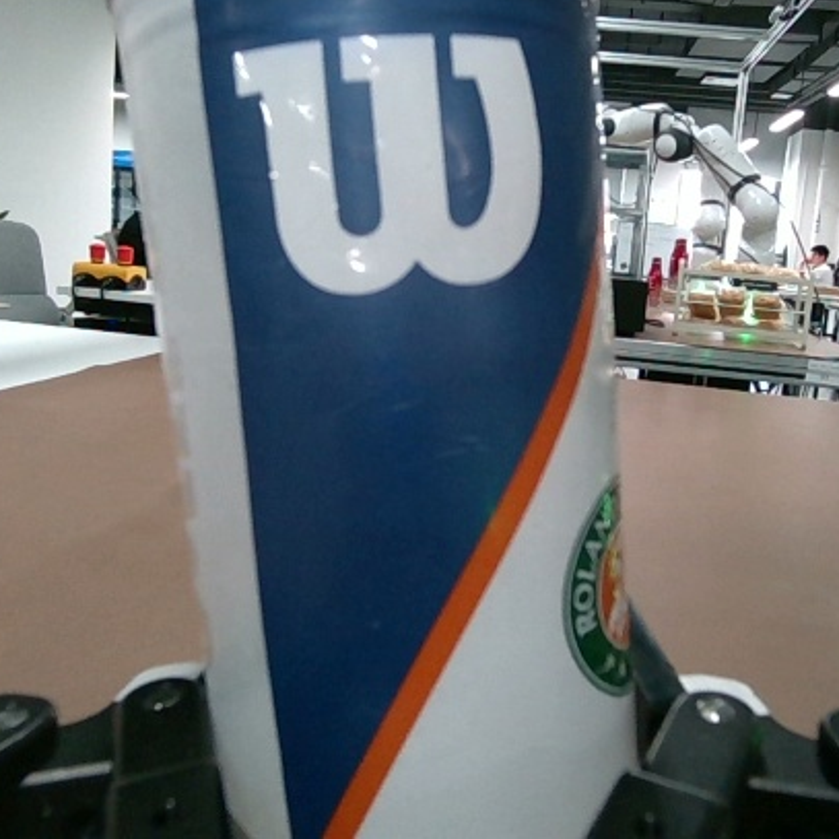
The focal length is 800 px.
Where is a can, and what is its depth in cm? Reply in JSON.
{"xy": [357, 54], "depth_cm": 8.8}
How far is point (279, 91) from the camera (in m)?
0.088
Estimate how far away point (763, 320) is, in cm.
194.9
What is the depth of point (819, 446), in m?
0.806
